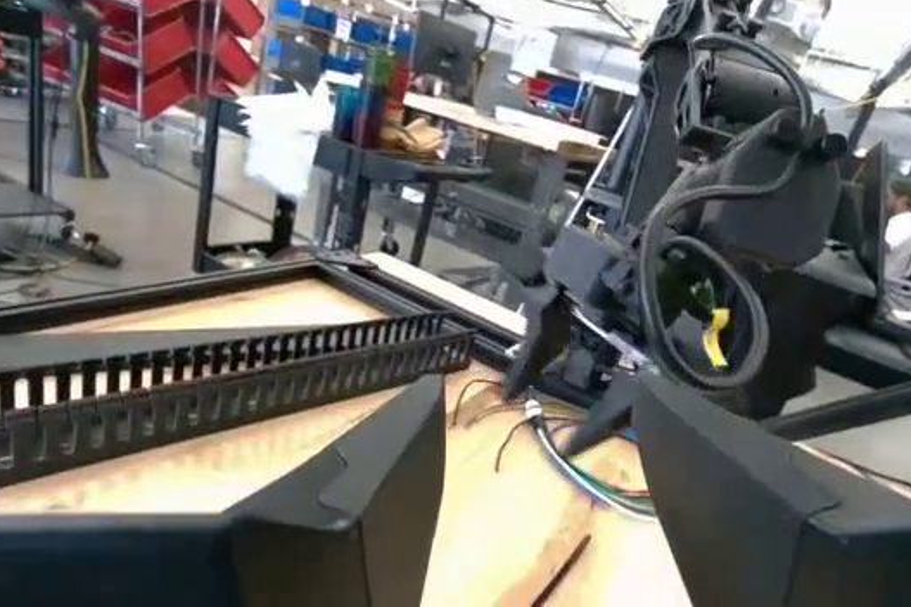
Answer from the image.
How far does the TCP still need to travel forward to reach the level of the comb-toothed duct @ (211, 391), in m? 0.246 m from the fingertips.
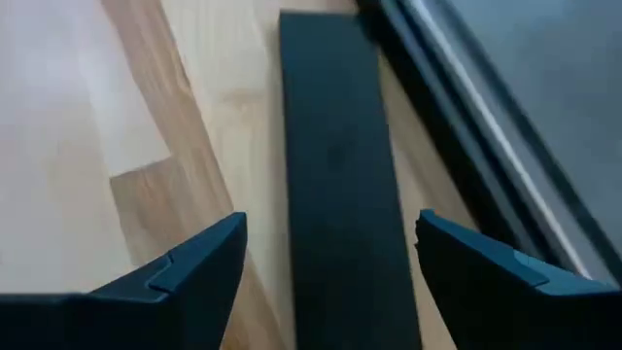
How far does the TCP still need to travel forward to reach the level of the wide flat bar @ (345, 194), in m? 0.029 m from the fingertips.
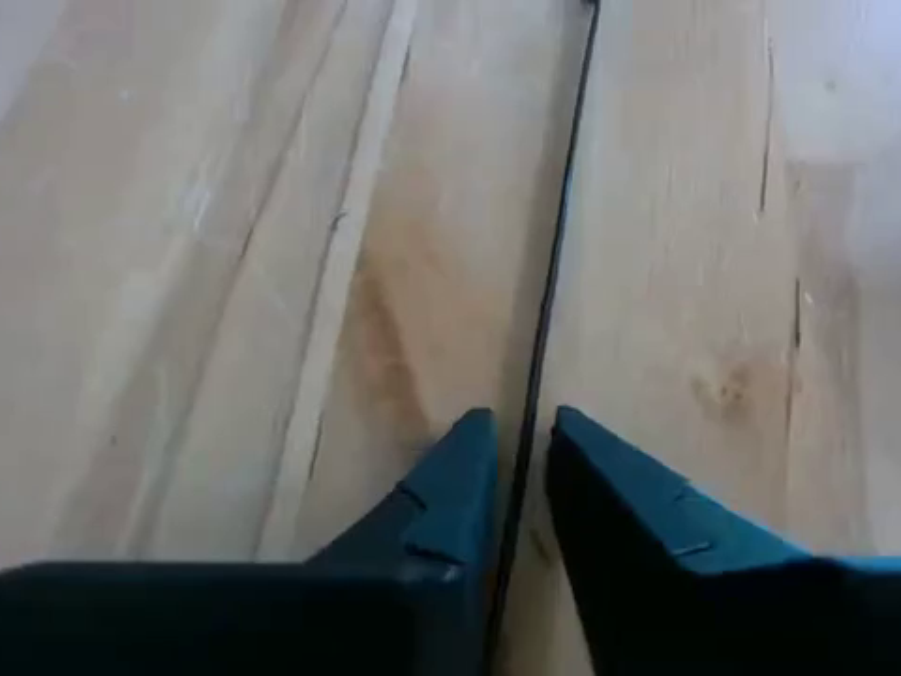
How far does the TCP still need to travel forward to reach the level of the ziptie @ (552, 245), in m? 0.021 m from the fingertips.
